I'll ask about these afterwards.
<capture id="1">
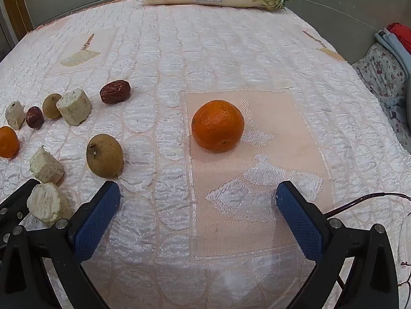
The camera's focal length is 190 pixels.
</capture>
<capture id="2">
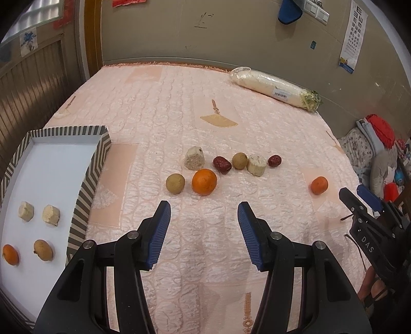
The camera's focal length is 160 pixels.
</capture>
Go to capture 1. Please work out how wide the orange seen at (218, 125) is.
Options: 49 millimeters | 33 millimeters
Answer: 33 millimeters
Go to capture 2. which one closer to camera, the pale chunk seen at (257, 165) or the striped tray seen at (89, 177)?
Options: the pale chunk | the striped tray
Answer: the striped tray
